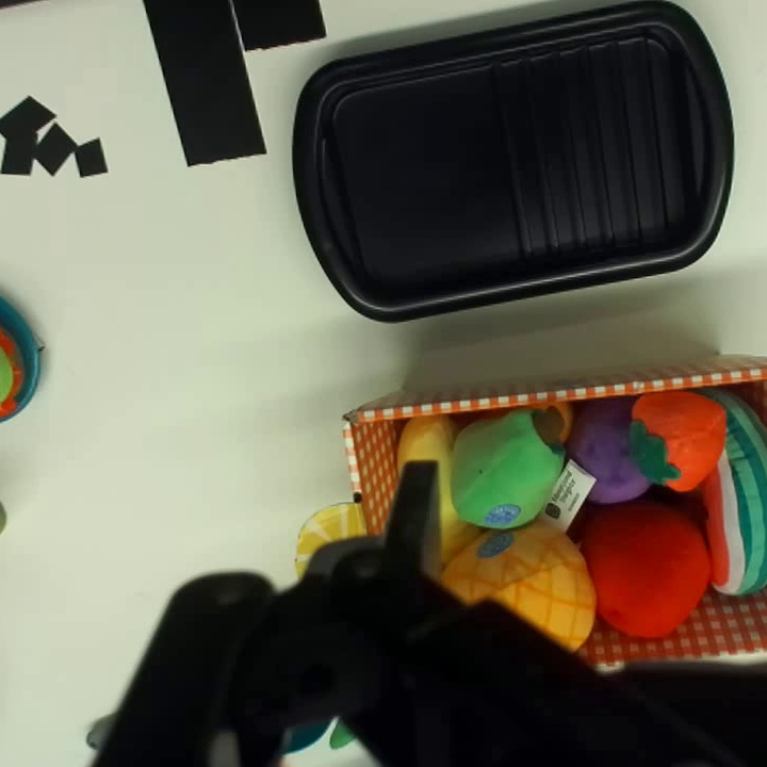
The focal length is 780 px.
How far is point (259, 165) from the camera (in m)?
0.485
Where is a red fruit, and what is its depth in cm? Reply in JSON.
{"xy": [647, 570], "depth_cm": 44.9}
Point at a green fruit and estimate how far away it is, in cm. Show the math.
Pixel: (509, 468)
Endpoints: (498, 417), (514, 527)
Size in the image = sqrt((514 - 498)**2 + (527 - 417)**2) = 111 px
Real size ~ 6.4 cm
Distance = focal length * real size / size in the image = 780 * 6.4 / 111 = 45.0 cm
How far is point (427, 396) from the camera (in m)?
0.491
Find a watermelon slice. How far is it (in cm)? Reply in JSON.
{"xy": [760, 501], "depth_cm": 44.2}
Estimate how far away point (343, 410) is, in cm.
53.4
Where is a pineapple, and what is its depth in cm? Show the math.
Pixel: (545, 586)
Endpoints: (466, 542), (595, 601)
Size in the image = sqrt((595 - 466)**2 + (601 - 542)**2) = 142 px
Real size ~ 8.1 cm
Distance = focal length * real size / size in the image = 780 * 8.1 / 142 = 44.5 cm
